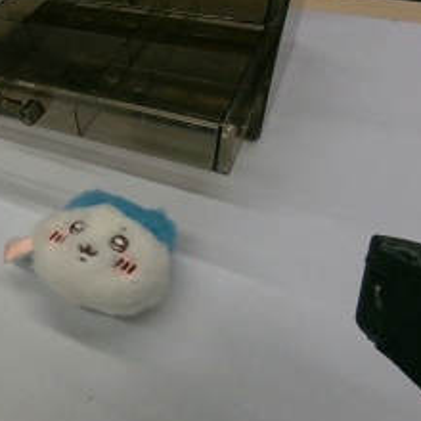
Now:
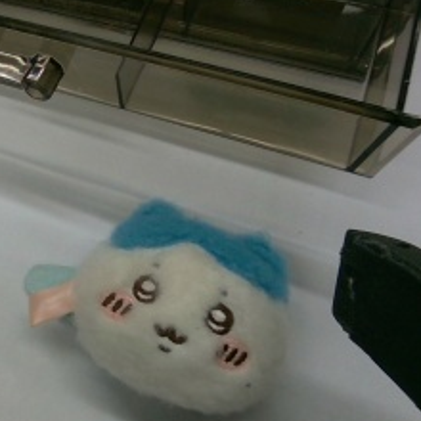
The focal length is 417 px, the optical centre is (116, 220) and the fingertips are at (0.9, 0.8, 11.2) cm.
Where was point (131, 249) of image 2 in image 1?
[72, 209]
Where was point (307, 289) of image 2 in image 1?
[199, 259]
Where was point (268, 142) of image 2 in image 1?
[167, 155]
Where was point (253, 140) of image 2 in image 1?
[158, 154]
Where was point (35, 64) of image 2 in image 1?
[27, 104]
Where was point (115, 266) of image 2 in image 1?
[61, 218]
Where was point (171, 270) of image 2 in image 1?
[93, 216]
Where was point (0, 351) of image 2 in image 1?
out of view
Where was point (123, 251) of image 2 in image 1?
[68, 211]
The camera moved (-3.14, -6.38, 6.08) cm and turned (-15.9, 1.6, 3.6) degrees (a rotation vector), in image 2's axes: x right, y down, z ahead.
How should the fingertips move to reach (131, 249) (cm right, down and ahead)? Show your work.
In image 1: (72, 209)
Lens distortion: small
With the camera's turn undone = (72, 209) rotated by (15.9, -1.6, -3.6) degrees = (53, 92)
Disparity in y = 92 − 249 = -157 px
Pixels from centre = 92 − 220 = -128 px
Depth = (focal length × move down − pixels from centre × move ahead) / disparity = (417 × (-6.38) − (-128) × 6.08) / (-157) = (-2660.46 − (-778.24)) / (-157) = -1882.22 / (-157) = 12.0 cm
Right of the camera = (x − centre x) × depth / focal length = (131 − 116) × 12.0 / 417 = 0.4 cm
Down from the camera = (y − centre y) × depth / focal length = (249 − 220) × 12.0 / 417 = 0.8 cm
From the fingertips = (right, down, depth) − fingertips = (0.4, 0.8, 12.0) − (0.9, 0.8, 11.2) = (-0.5, 0.0, 0.8) cm
If I closed now, would that point be between the fingertips? maybe
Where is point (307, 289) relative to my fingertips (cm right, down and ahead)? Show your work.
In image 1: (199, 259)
Lens distortion: small
With the camera's turn undone = (199, 259) rotated by (15.9, -1.6, -3.6) degrees = (187, 137)
Disparity in y = 137 − 289 = -152 px
Pixels from centre = 137 − 220 = -83 px
Depth = (focal length × move down − pixels from centre × move ahead) / disparity = (417 × (-6.38) − (-83) × 6.08) / (-152) = (-2660.46 − (-504.64)) / (-152) = -2155.82 / (-152) = 14.2 cm
Right of the camera = (x − centre x) × depth / focal length = (307 − 116) × 14.2 / 417 = 6.5 cm
Down from the camera = (y − centre y) × depth / focal length = (289 − 220) × 14.2 / 417 = 2.3 cm
From the fingertips = (right, down, depth) − fingertips = (6.5, 2.3, 14.2) − (0.9, 0.8, 11.2) = (5.6, 1.5, 3.0) cm
If I closed now, would that point be between the fingertips? no
